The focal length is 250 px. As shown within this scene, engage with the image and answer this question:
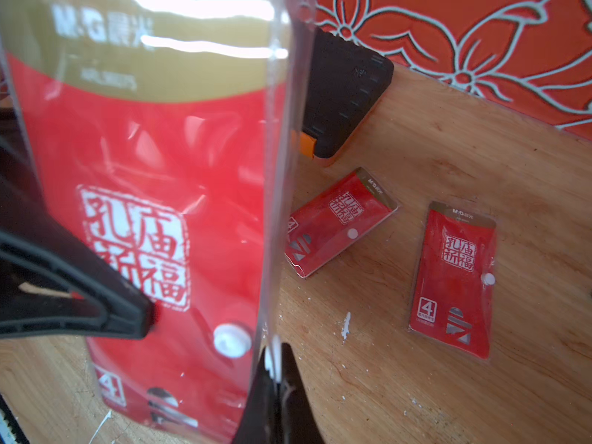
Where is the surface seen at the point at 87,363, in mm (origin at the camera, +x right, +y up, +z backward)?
(-246, -154, -276)

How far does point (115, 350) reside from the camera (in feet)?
0.338

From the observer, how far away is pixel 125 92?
2.38 inches

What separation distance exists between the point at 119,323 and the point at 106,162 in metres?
0.056

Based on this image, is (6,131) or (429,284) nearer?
(6,131)

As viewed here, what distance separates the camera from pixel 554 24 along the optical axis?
1.201ft

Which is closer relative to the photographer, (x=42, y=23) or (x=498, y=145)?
(x=42, y=23)

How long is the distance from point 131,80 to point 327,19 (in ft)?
1.898

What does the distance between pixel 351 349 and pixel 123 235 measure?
27.2 cm

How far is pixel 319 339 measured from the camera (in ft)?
0.955

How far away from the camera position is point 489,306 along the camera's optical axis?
1.003ft

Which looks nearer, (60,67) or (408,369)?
(60,67)

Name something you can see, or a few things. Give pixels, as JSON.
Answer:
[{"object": "red-and-gold clear-plastic ruler-set pouch", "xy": [161, 172]}]

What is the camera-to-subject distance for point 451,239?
0.335 meters

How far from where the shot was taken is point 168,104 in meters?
0.061

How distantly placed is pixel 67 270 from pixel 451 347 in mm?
343

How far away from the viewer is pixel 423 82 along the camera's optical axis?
1.475 ft

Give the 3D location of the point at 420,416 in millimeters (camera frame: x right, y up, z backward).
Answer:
(125, -182, -266)
